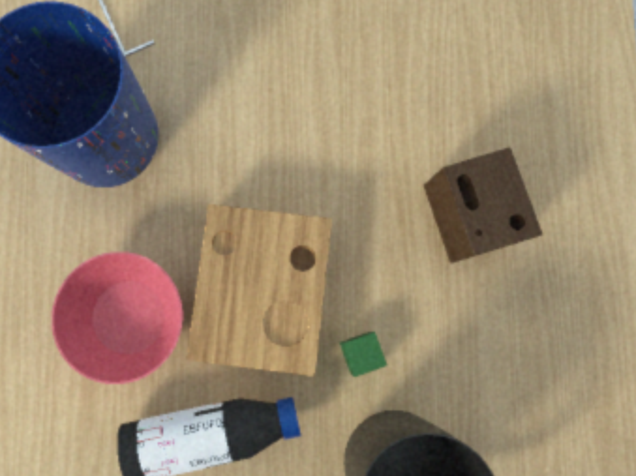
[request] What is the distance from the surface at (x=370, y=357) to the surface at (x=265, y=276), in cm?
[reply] 10.2 cm
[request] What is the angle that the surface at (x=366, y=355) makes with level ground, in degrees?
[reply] 0 degrees
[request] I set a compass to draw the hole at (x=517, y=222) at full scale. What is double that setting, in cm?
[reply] 1.2 cm
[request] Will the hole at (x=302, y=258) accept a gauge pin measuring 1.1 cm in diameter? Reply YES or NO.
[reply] YES
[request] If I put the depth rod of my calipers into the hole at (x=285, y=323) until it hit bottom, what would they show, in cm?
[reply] 0.4 cm
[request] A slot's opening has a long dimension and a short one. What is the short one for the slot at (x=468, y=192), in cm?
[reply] 1.0 cm
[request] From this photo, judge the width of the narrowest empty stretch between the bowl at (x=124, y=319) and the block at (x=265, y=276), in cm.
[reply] 0.7 cm
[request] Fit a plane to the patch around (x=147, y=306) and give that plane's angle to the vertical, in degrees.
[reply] 90 degrees
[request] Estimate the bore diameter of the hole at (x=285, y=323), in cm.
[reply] 3.5 cm
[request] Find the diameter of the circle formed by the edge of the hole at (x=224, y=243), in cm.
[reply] 1.9 cm
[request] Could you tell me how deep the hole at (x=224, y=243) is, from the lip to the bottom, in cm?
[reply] 0.5 cm
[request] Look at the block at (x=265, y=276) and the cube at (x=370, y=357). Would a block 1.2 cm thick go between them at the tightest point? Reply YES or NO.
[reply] YES
